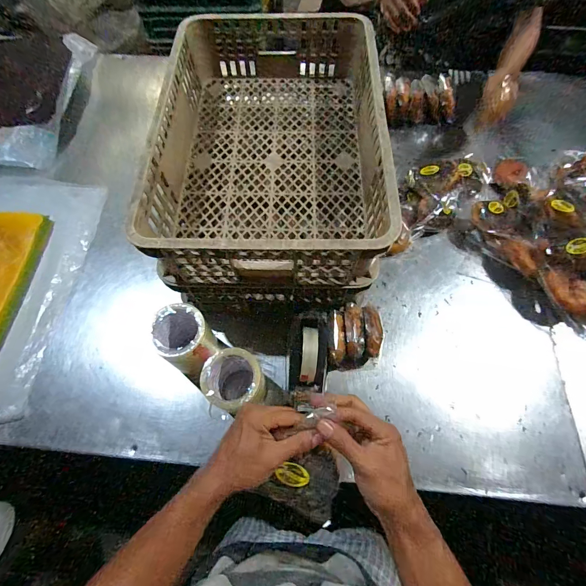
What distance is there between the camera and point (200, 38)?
78.5cm

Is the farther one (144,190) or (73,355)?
(73,355)

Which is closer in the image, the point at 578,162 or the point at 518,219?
the point at 518,219

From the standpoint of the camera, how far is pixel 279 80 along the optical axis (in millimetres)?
829

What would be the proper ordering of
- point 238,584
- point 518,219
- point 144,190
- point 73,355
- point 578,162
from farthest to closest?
point 578,162 > point 518,219 > point 73,355 > point 144,190 > point 238,584

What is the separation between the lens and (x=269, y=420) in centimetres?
37.0

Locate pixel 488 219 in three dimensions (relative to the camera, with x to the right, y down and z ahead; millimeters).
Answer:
(442, -166, 741)

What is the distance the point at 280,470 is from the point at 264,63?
89.9 centimetres

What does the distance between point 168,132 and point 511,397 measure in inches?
32.96

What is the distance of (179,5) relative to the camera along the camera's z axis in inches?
63.87

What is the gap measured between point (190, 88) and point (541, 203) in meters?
0.818

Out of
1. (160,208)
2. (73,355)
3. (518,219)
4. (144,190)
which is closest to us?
(144,190)

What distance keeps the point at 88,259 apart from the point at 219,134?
1.416ft

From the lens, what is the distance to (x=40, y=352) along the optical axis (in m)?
0.677

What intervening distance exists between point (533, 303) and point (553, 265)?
0.285 feet

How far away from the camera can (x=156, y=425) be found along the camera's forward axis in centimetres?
61.9

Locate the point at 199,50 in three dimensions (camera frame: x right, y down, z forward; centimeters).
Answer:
(-22.9, -59.2, 79.2)

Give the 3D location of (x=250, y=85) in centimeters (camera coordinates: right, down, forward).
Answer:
(-10.9, -52.3, 82.1)

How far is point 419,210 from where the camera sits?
76.2 centimetres

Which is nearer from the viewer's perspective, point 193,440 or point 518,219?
point 193,440

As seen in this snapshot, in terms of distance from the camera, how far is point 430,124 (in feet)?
3.118

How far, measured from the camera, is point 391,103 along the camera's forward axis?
925 millimetres

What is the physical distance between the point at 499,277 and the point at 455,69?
0.780 meters
